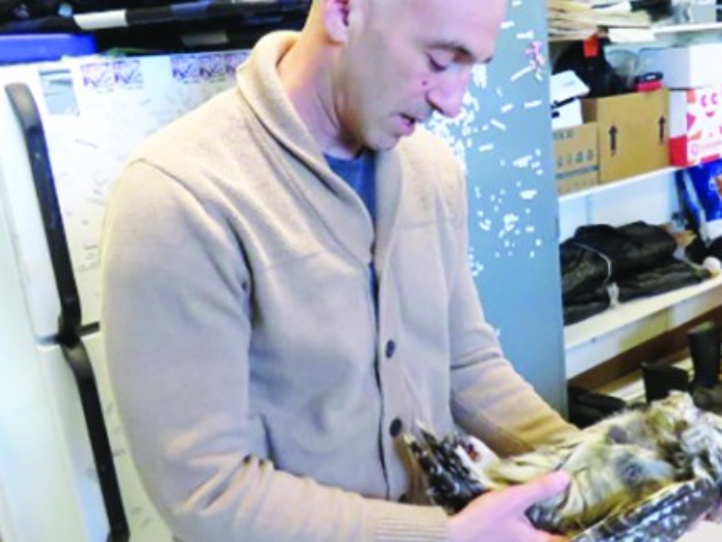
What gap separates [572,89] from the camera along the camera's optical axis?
7.98 feet

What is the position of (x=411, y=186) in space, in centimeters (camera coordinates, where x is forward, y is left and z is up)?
(101, -7, 11)

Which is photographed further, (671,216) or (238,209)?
(671,216)

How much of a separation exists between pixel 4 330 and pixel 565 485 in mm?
1175

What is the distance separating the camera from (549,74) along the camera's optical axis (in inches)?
79.6

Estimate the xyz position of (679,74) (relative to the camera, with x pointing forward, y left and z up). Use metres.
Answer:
(2.72, -1.21, 0.75)

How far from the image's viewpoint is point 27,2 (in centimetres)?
139

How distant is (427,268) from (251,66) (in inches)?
13.2

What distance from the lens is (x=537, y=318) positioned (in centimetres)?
214

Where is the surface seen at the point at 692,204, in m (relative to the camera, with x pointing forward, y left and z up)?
(3.20, -1.48, 0.29)

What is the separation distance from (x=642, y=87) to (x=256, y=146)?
7.38 ft

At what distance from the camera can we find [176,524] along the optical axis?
85 centimetres

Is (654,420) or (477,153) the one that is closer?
(654,420)

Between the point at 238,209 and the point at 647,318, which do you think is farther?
the point at 647,318

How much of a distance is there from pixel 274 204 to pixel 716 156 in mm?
2533

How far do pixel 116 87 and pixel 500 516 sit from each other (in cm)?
97

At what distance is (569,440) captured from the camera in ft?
3.14

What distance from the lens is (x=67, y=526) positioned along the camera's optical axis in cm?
155

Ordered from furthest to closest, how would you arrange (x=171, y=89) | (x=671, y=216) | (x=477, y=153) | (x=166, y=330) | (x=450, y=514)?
(x=671, y=216)
(x=477, y=153)
(x=171, y=89)
(x=450, y=514)
(x=166, y=330)

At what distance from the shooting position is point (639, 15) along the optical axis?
8.69 feet

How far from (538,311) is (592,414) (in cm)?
51

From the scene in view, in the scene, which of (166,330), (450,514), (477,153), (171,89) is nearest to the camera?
(166,330)

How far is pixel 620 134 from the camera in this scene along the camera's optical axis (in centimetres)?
254
